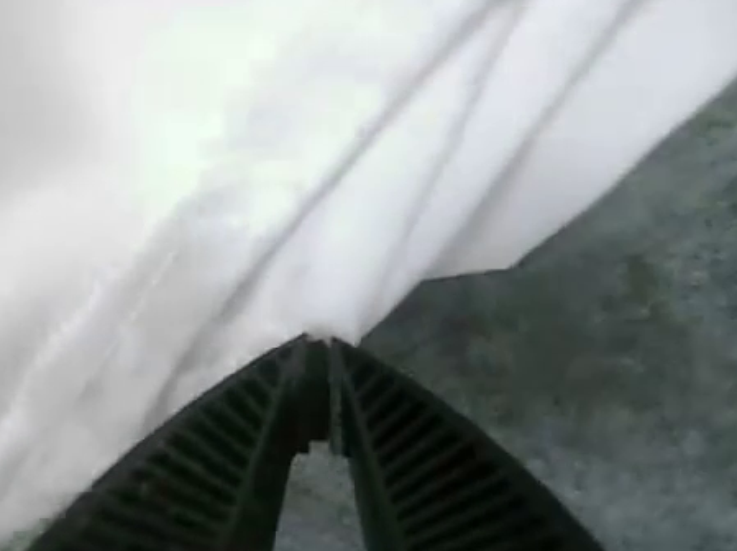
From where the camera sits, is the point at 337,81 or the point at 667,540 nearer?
the point at 337,81

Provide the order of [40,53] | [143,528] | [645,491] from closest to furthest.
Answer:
[143,528], [40,53], [645,491]

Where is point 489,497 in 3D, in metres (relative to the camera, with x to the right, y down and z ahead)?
(0.015, 0.028, 0.095)

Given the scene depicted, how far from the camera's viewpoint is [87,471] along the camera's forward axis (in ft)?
0.466

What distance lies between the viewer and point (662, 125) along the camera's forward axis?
0.363 ft

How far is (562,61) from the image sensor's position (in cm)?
10.3

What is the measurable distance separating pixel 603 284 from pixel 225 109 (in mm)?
67

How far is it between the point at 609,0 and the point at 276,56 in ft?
0.153

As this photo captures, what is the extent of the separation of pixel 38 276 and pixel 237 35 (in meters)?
0.055

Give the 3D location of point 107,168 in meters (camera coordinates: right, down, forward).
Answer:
(-0.041, -0.017, 0.118)

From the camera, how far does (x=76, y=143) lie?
11.6cm

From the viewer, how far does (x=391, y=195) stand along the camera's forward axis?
0.112 metres

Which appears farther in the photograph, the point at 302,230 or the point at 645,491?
the point at 645,491

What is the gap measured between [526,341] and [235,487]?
0.059 meters

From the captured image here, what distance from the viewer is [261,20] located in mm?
105

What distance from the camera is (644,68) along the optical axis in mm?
106

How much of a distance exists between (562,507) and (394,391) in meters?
0.031

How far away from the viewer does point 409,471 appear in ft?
0.331

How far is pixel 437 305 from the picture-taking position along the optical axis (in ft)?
0.419

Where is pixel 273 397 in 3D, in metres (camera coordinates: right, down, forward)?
(-0.014, 0.018, 0.113)

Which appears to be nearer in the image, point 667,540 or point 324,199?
point 324,199

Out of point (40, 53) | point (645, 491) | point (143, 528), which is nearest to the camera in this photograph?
point (143, 528)
